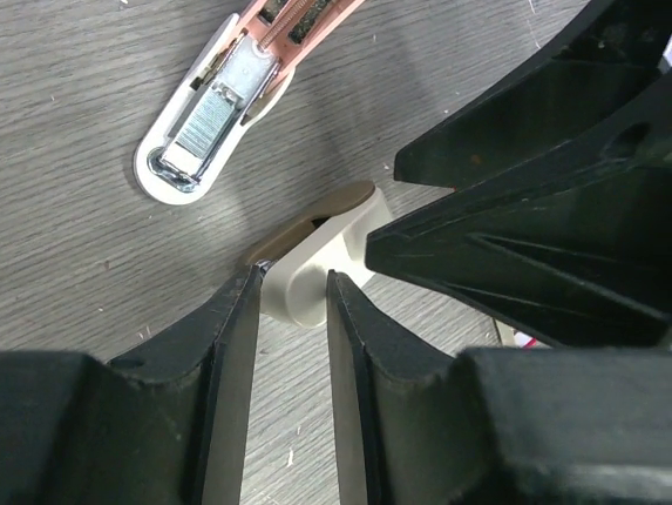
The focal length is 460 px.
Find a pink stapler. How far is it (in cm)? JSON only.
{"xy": [241, 75], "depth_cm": 15.3}
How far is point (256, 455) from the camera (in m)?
0.187
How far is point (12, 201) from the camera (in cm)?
14.3
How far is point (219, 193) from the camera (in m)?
0.173
